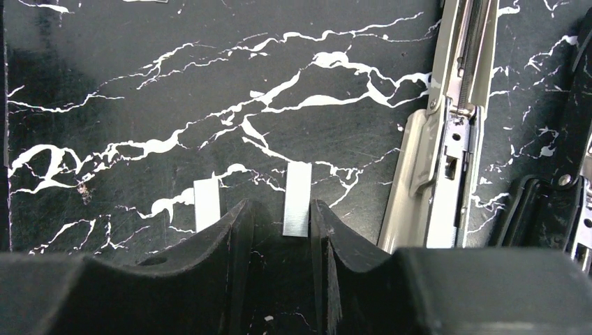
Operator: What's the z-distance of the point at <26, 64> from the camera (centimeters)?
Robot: That's 17.6 cm.
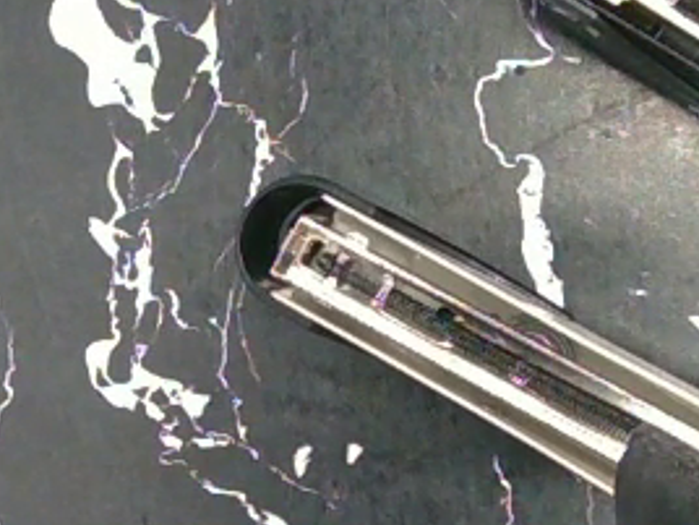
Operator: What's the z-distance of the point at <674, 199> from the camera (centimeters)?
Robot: That's 22.9 cm.
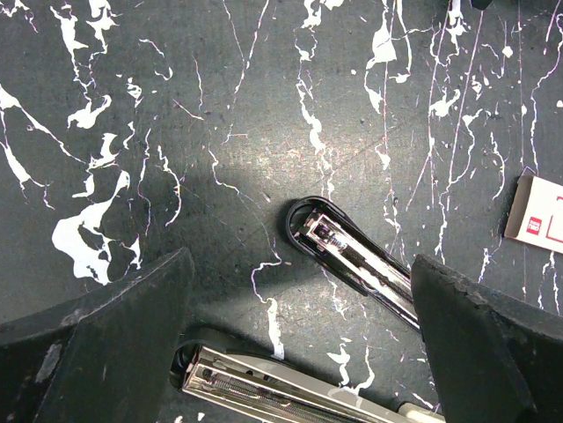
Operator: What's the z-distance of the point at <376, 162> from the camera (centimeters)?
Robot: That's 21.1 cm.
